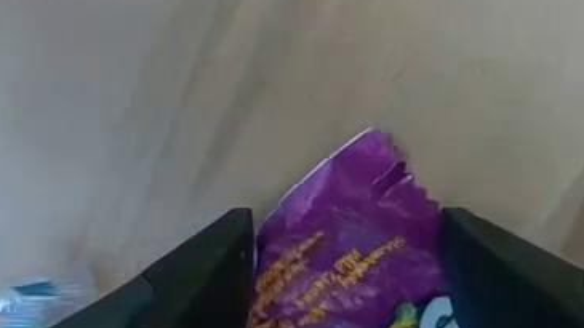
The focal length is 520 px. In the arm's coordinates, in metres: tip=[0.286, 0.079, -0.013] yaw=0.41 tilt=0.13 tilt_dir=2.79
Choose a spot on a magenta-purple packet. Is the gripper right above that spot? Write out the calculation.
Magenta-purple packet: at (343, 300)
Spot straight below the gripper: (355, 233)
Gap right in the picture ≈ -0.003 m
Gap up in the picture ≈ -0.011 m
Picture right, in the arm's axes = (cos(yaw), sin(yaw)) = (cos(0.41), sin(0.41)) = (0.917, 0.399)
Picture up, in the arm's axes = (-sin(yaw), cos(yaw)) = (-0.399, 0.917)
Move = gap right × picture right + gap up × picture up = -0.003 × (0.917, 0.399) + (-0.011) × (-0.399, 0.917) = (0.002, -0.011) m
Goal = tip + move = (0.286, 0.079) + (0.002, -0.011) = (0.288, 0.068) m
Length of the move = √(0.002² + (-0.011)²) = 0.011 m
Lined up (within 0.02 m)? 0.011 < 0.02, so yes
